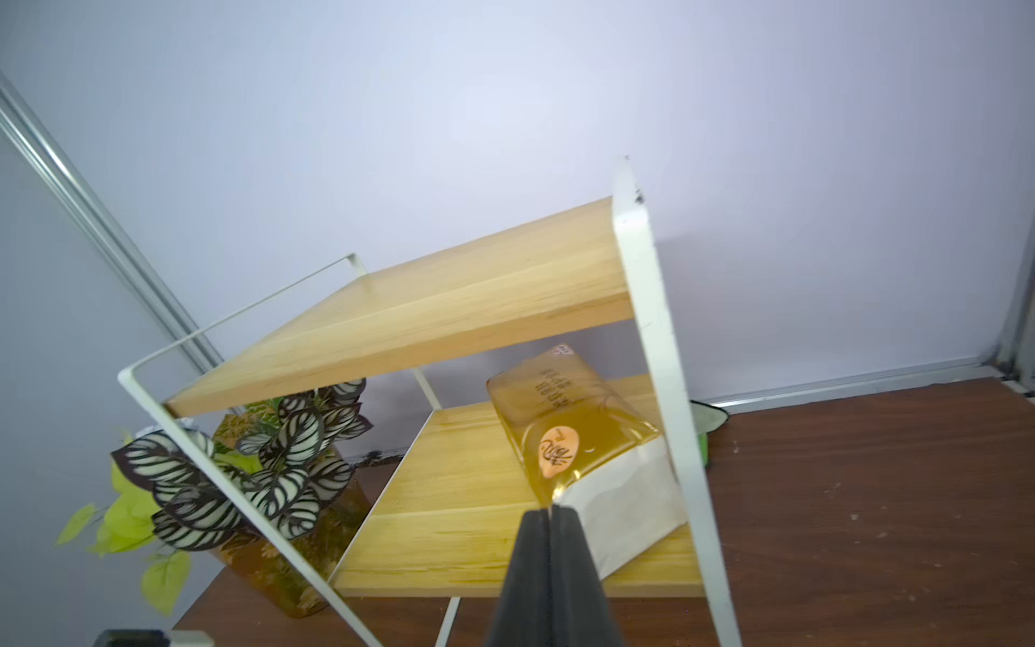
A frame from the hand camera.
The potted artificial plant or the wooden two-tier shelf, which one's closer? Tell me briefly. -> The closer one is the wooden two-tier shelf.
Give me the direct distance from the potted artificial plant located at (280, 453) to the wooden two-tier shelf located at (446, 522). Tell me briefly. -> roughly 19.0 centimeters
